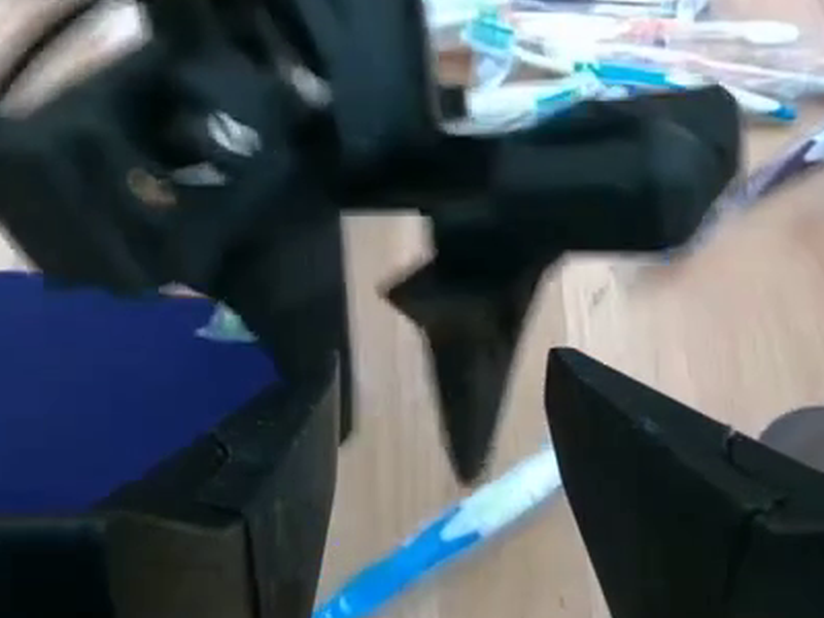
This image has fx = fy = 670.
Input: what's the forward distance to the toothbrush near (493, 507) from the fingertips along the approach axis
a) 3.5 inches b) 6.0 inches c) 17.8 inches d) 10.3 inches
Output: a
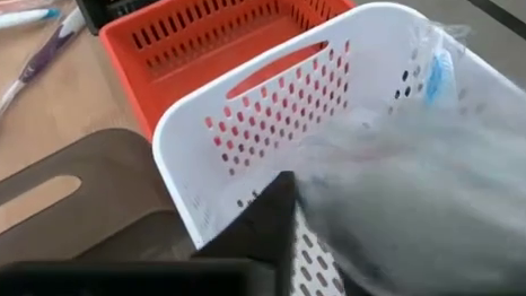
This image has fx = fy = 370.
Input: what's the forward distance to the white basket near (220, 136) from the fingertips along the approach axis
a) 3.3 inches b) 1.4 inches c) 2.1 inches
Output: a
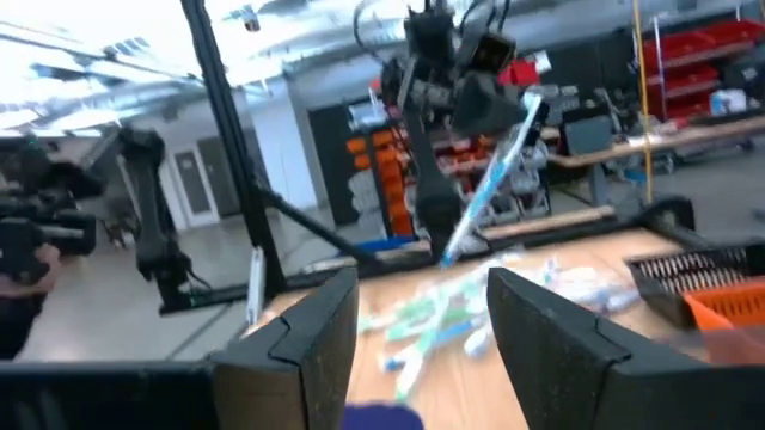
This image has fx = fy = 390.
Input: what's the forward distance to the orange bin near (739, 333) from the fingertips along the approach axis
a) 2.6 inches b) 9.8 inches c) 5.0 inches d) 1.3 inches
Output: c
